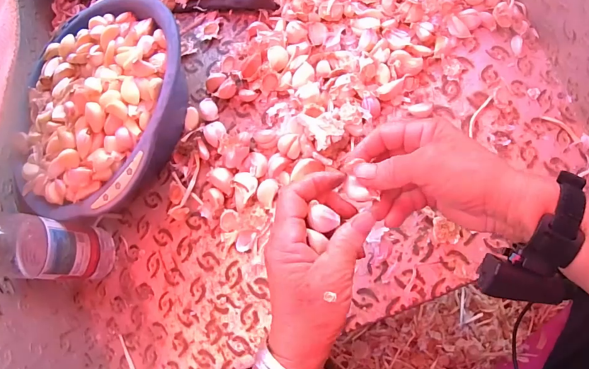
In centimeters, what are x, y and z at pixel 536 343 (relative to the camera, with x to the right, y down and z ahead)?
(42.5, 27.7, 55.0)

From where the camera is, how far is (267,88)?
434mm

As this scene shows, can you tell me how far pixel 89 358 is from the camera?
0.42 metres

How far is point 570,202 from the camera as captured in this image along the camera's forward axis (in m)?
0.21

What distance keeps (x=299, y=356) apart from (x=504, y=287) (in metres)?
0.16

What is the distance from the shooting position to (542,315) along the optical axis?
0.59 meters

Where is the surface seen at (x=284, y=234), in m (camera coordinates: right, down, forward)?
(-0.007, 0.032, 0.251)

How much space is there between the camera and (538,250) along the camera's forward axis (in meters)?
0.22

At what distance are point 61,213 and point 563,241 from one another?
465 mm

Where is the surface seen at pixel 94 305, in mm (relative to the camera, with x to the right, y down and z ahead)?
(-276, 145, 453)

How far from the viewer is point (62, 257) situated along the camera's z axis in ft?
1.18

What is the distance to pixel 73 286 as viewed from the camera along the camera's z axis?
448 mm

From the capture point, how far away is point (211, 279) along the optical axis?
41.6 cm

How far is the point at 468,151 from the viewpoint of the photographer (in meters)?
0.24
